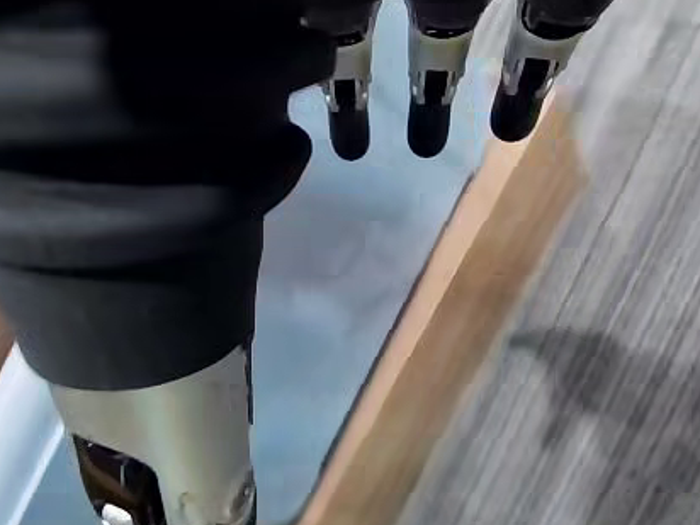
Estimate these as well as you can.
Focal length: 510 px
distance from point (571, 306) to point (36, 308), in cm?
Close to 58.8 centimetres.
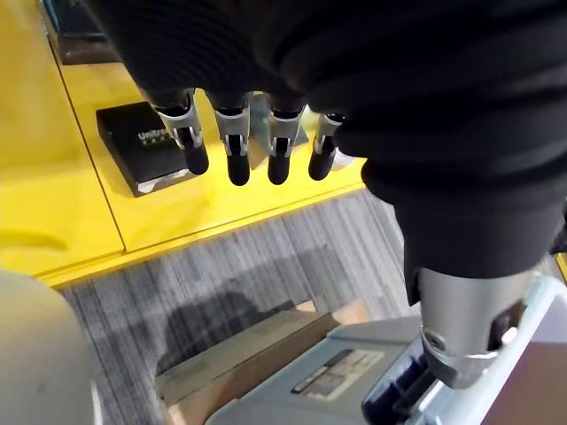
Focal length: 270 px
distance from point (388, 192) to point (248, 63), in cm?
Close to 4.9 centimetres.
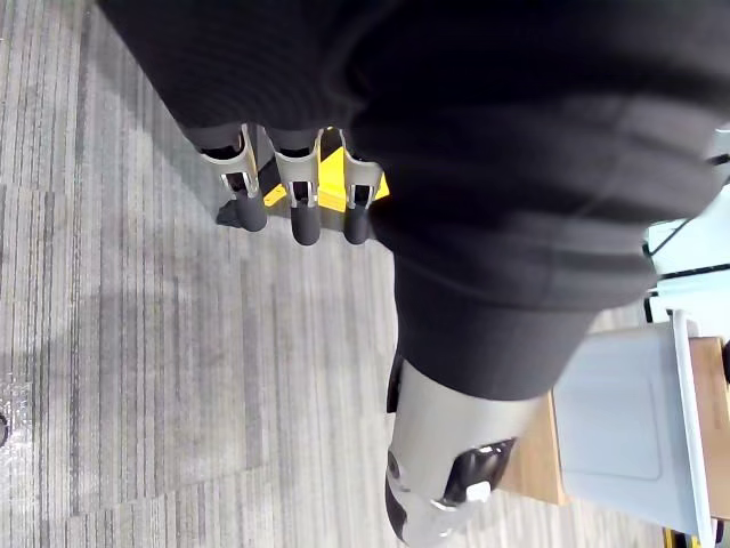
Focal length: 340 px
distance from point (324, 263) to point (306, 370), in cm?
Close to 24.7 centimetres.
